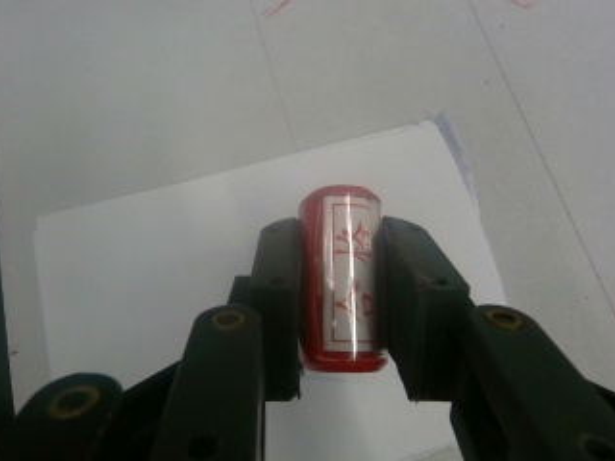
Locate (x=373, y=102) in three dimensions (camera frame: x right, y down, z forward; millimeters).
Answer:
(26, -50, 163)

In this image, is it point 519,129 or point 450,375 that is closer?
point 450,375

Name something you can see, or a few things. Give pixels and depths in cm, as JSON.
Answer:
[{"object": "red cylindrical stamp", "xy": [341, 289], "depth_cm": 8.9}]

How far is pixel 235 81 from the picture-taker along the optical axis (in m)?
0.16

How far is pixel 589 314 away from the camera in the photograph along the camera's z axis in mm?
146

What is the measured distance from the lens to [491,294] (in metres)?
0.14

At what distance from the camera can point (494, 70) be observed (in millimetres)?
171

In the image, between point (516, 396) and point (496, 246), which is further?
point (496, 246)

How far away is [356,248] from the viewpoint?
9.2 centimetres

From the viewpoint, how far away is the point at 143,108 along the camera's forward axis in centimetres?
15.5

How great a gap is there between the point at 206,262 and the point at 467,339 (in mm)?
93

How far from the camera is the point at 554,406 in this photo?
0.170 ft

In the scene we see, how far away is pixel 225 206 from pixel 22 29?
0.11 m

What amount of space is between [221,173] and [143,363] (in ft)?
0.22

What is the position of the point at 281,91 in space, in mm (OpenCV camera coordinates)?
(-10, -54, 161)

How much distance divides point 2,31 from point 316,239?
0.16 m

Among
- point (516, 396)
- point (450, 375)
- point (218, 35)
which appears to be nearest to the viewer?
point (516, 396)

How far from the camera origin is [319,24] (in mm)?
171
